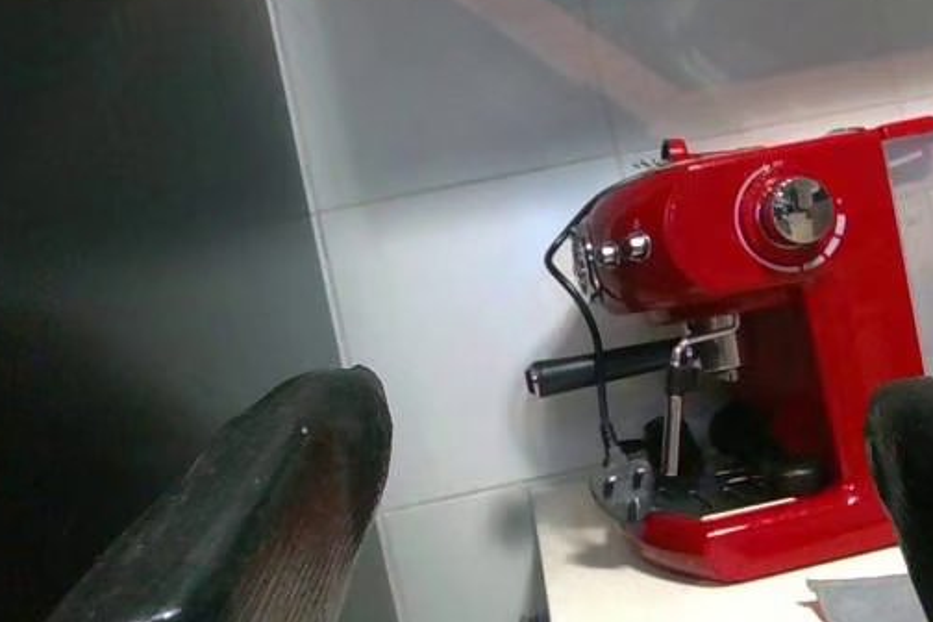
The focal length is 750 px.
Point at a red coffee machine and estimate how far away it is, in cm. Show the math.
Pixel: (754, 248)
Edge pixels: (706, 577), (742, 151)
Apparent size = √((742 - 706)² + (577 - 151)²) = 428 px
Actual size ≈ 27.2 cm
Depth = focal length · actual size / apparent size = 750 · 27.2 / 428 = 47.7 cm
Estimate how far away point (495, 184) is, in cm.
68.3
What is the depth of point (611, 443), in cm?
54.2
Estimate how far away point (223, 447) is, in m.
0.071
